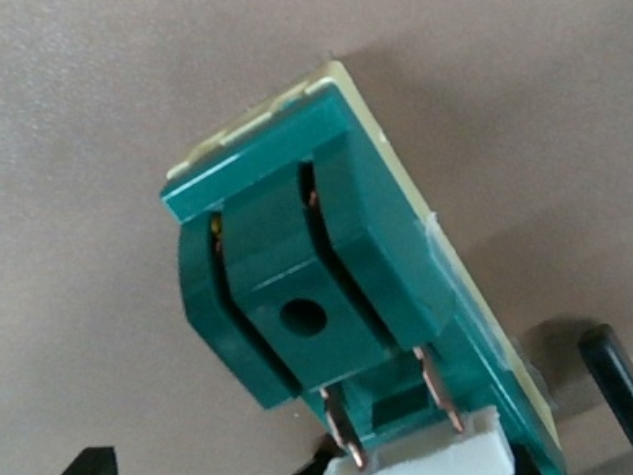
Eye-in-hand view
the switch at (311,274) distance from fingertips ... 7 centimeters
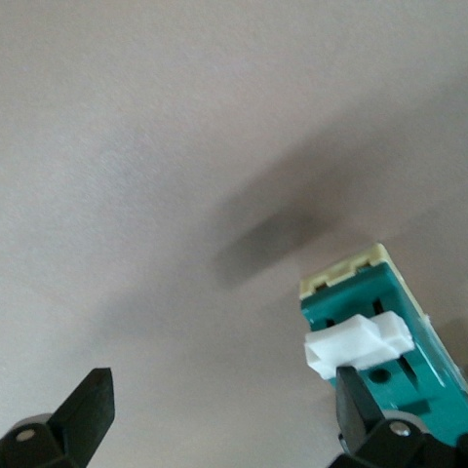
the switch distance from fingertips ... 8 centimeters
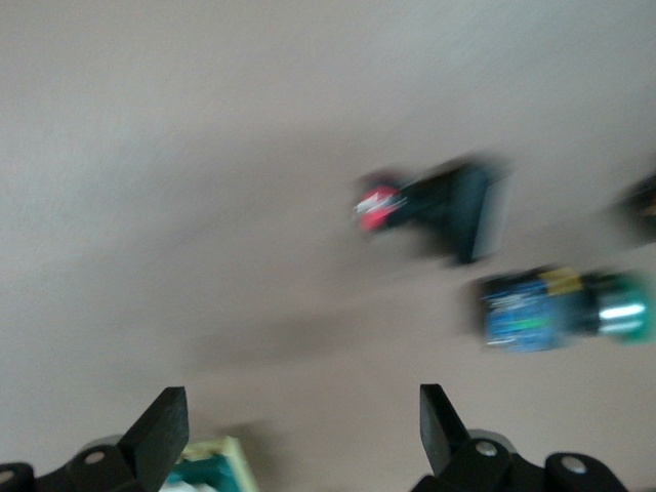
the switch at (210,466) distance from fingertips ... 14 centimeters
